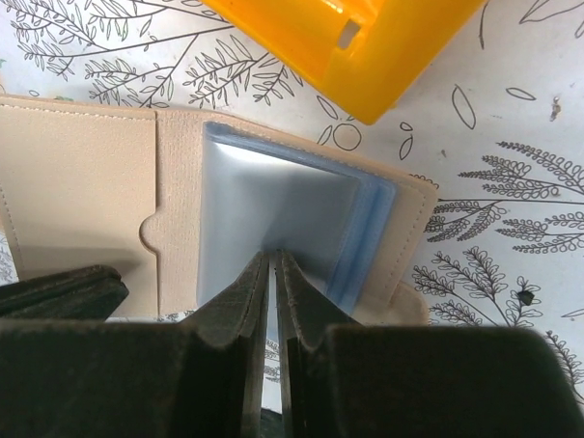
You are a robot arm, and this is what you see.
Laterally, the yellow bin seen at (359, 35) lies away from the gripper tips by 1.6 centimeters to the right.
